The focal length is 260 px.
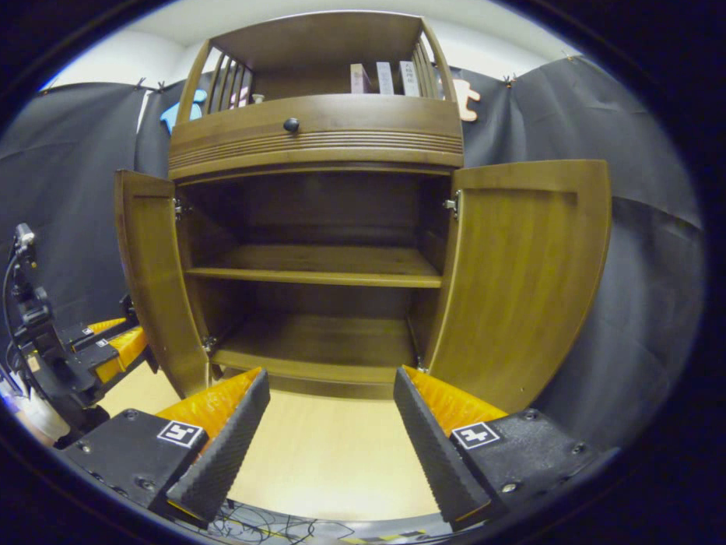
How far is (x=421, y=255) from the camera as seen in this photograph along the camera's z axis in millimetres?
568

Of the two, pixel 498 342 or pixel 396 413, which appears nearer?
pixel 498 342

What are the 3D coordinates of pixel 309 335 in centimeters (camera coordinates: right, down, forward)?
(-14.5, 19.9, 65.5)

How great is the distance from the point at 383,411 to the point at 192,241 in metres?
0.625

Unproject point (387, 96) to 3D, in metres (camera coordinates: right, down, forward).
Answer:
(0.054, -0.331, 0.314)

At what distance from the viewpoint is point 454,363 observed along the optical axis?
1.233 feet

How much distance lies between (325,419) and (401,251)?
490 mm

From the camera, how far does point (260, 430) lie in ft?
1.386

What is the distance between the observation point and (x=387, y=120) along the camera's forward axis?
32.7cm

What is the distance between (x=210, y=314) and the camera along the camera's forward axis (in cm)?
51.9

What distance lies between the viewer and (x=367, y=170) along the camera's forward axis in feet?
1.176

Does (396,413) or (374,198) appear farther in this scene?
(374,198)

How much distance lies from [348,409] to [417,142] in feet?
2.121

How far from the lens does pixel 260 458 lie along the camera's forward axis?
1.133 feet

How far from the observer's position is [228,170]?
0.350 metres

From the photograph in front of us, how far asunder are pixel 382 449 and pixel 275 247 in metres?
0.611

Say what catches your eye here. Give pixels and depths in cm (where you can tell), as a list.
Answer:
- round knob (292, 124): 31.6 cm
- bare inner shelf (323, 267): 46.9 cm
- pale floor (315, 456): 37.6 cm
- brown wooden shoe cabinet (315, 145): 33.8 cm
- top rack (386, 77)

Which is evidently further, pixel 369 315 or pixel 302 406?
pixel 369 315
